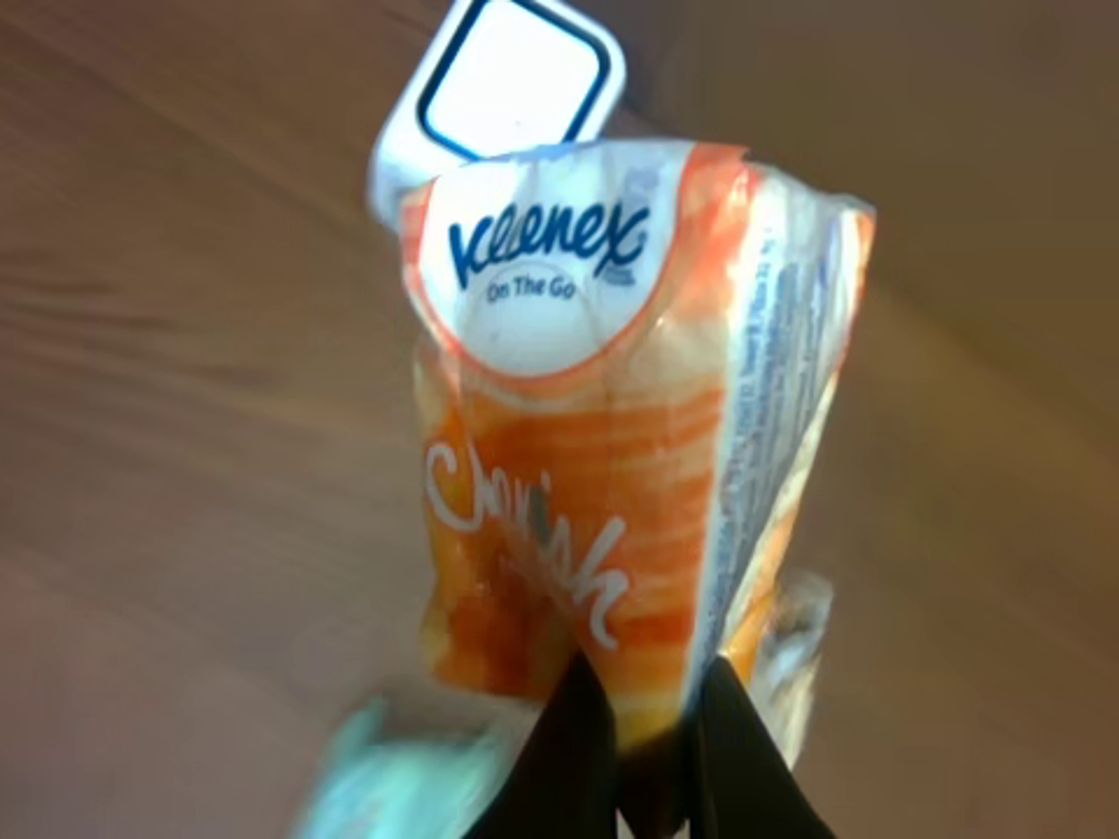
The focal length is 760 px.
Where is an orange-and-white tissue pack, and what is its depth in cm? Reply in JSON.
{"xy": [637, 269], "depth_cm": 7.6}
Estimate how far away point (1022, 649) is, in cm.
45.0
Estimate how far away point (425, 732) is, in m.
0.345
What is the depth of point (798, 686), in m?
0.396
